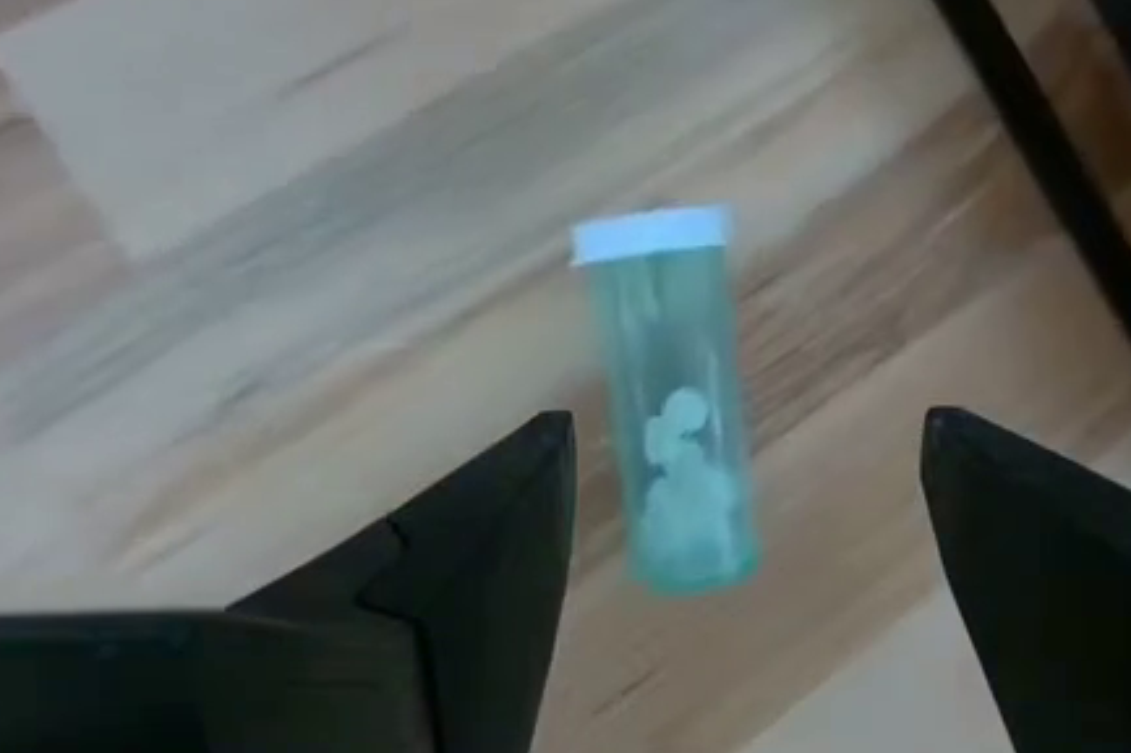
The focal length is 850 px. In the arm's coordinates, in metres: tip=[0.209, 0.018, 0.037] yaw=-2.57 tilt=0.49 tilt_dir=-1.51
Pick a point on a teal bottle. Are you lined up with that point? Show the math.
Teal bottle: pixel (677, 411)
Where the gripper would land: (672, 427)
Offset right in the picture: about 0.001 m
Offset up in the picture: about 0.003 m
Picture right, in the arm's axes = (cos(yaw), sin(yaw)) = (cos(-2.57), sin(-2.57)) = (-0.841, -0.541)
Picture up, in the arm's axes = (-sin(yaw), cos(yaw)) = (0.541, -0.841)
Move = offset right * picture right + offset up * picture up = 0.001 * (-0.841, -0.541) + 0.003 * (0.541, -0.841) = (0.001, -0.003) m
New position = tip + move = (0.209, 0.018) + (0.001, -0.003) = (0.210, 0.015) m
Length of the move = sqrt(0.001^2 + (-0.003)^2) = 0.003 m
Lined up (within 0.02 m)? 0.003 < 0.02, so yes
